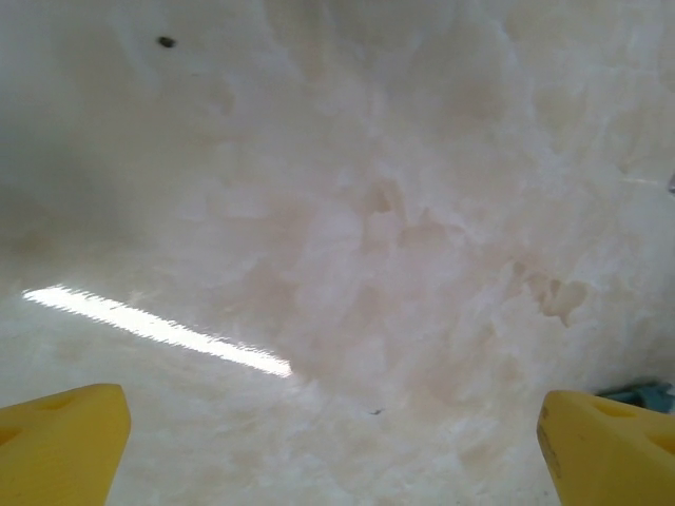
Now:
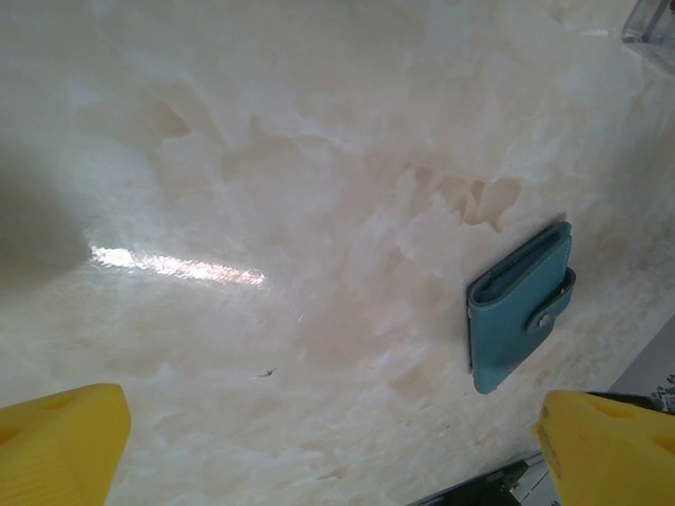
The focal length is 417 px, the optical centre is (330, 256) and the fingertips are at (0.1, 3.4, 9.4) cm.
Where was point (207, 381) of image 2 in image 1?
[336, 404]
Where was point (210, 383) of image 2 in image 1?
[337, 407]
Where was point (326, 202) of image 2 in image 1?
[452, 275]
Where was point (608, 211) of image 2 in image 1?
[656, 328]
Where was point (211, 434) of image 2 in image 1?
[320, 460]
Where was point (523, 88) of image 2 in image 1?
[595, 214]
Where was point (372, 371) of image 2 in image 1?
[449, 436]
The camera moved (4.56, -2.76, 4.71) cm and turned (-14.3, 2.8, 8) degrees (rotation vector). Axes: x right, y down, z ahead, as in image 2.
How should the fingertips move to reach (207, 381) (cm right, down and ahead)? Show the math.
In image 1: (336, 404)
Lens distortion: small
Corrected for the turn = (336, 404) rotated by (14.3, -2.8, -8) degrees = (328, 294)
Disparity in x = 328 − 207 = 121 px
Pixels from centre = 328 − 330 = -2 px
Depth = (focal length × move right − pixels from centre × move ahead) / disparity = (417 × 4.56 − (-2) × 4.71) / 121 = (1901.52 − (-9.42)) / 121 = 1910.94 / 121 = 15.8 cm
Right of the camera = (x − centre x) × depth / focal length = (207 − 330) × 15.8 / 417 = -4.7 cm
Down from the camera = (y − centre y) × depth / focal length = (381 − 256) × 15.8 / 417 = 4.7 cm
Offset = (right, down, depth) − fingertips = (-4.7, 4.7, 15.8) − (0.1, 3.4, 9.4) = (-4.8, 1.3, 6.4) cm
If I closed now, would that point be between the fingertips? no
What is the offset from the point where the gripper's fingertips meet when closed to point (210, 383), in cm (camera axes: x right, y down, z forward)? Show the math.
In image 1: (337, 407)
Lens distortion: small
Corrected for the turn = (337, 407) rotated by (14.3, -2.8, -8) degrees = (330, 296)
Disparity in x = 330 − 210 = 120 px
Pixels from centre = 330 − 330 = 0 px
Depth = (focal length × move right − pixels from centre × move ahead) / disparity = (417 × 4.56 − 0 × 4.71) / 120 = (1901.52 − 0) / 120 = 1901.52 / 120 = 15.8 cm
Right of the camera = (x − centre x) × depth / focal length = (210 − 330) × 15.8 / 417 = -4.5 cm
Down from the camera = (y − centre y) × depth / focal length = (383 − 256) × 15.8 / 417 = 4.8 cm
Offset = (right, down, depth) − fingertips = (-4.5, 4.8, 15.8) − (0.1, 3.4, 9.4) = (-4.6, 1.4, 6.4) cm
If I closed now, would that point be between the fingertips? no
